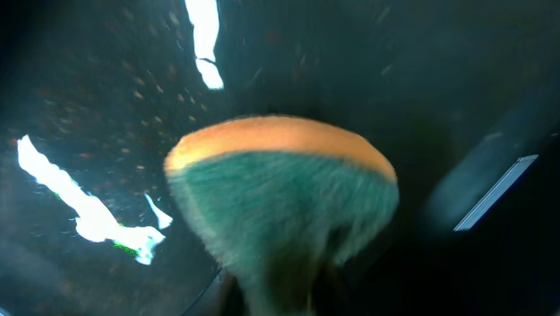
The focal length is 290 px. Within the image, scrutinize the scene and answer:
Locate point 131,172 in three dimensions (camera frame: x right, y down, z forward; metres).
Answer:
(-0.058, 0.006, 0.113)

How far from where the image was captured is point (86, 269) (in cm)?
12.0

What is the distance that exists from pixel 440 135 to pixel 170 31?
0.108m

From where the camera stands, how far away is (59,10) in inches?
4.03

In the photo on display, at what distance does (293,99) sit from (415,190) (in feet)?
0.198

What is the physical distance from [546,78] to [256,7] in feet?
0.364

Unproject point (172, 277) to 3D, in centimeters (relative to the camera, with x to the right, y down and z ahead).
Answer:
(-4.5, 5.0, 12.2)

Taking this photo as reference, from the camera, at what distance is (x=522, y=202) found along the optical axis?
10.0 centimetres

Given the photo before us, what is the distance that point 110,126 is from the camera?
110 millimetres

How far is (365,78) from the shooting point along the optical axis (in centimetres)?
10.8

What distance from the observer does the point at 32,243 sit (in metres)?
0.118

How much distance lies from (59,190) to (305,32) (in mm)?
113

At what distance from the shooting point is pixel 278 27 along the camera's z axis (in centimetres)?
10.4

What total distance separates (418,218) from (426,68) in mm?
59

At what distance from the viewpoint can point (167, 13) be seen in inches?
4.06

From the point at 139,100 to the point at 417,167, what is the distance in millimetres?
110

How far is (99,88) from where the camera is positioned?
107 millimetres

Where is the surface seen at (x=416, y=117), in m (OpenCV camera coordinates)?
(0.052, -0.016, 0.110)
